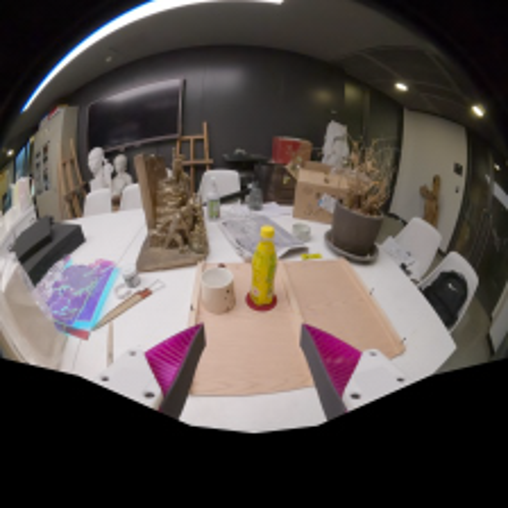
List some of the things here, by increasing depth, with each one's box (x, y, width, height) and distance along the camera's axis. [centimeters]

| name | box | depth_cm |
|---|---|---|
| wooden board | [190, 259, 214, 138] | 42.1 |
| yellow bottle | [249, 227, 28, 79] | 46.7 |
| white ceramic cup | [202, 268, 34, 47] | 47.9 |
| brown sculpture | [134, 150, 75, 122] | 65.5 |
| clear plastic bottle | [206, 177, 14, 43] | 93.1 |
| cardboard box | [293, 161, 54, 64] | 96.6 |
| white chair | [120, 184, 23, 27] | 140.5 |
| white chair | [84, 188, 27, 30] | 144.5 |
| white chair | [200, 170, 40, 32] | 181.9 |

